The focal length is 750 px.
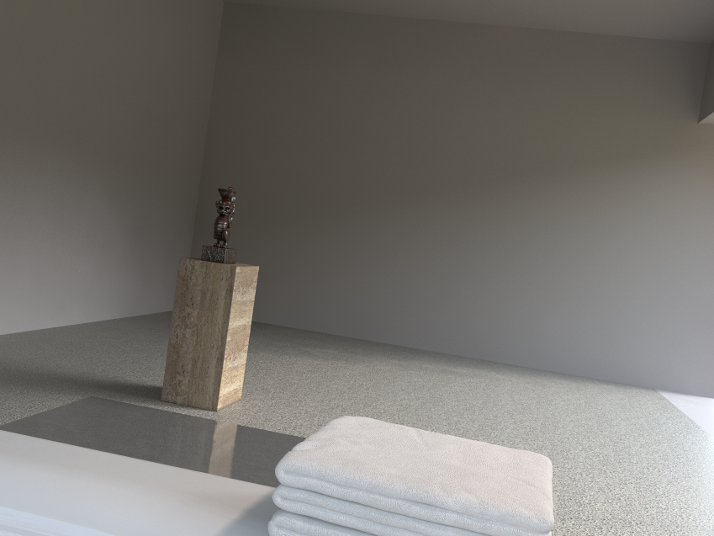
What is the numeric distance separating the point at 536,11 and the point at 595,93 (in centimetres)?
92

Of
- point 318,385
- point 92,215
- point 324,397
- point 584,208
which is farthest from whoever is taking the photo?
point 584,208

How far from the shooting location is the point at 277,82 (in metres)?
7.13

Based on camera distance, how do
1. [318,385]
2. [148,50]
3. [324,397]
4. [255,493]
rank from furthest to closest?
[148,50] > [318,385] > [324,397] > [255,493]

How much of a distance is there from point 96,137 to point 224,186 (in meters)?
1.93

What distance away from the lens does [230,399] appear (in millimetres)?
3702

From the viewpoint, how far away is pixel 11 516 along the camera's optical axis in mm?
1006

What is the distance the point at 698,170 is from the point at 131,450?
544cm

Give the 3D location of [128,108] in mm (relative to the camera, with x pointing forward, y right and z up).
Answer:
(5785, -1765, 1232)

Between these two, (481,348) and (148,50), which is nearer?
(148,50)

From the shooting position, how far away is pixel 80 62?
5094 mm

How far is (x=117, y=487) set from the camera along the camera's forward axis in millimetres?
1040

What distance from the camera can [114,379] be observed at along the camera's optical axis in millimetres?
3914

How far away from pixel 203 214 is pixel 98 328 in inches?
82.6

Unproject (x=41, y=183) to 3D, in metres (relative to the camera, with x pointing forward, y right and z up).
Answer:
(4.87, -2.05, 0.55)

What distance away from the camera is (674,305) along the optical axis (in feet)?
21.1

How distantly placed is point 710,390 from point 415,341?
257 centimetres

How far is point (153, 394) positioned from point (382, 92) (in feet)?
13.5

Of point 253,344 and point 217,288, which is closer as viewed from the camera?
point 217,288

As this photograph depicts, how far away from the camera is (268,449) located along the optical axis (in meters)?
3.04

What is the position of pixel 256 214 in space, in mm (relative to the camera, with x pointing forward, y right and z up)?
(7172, -960, 516)

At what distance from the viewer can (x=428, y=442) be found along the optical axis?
1024 mm

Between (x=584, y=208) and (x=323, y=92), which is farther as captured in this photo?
(x=323, y=92)
